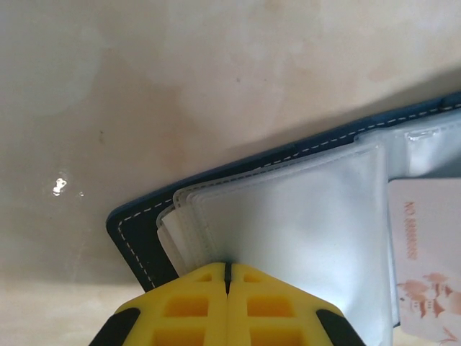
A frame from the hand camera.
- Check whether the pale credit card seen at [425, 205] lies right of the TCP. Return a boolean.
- true
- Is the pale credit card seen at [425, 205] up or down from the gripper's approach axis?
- up
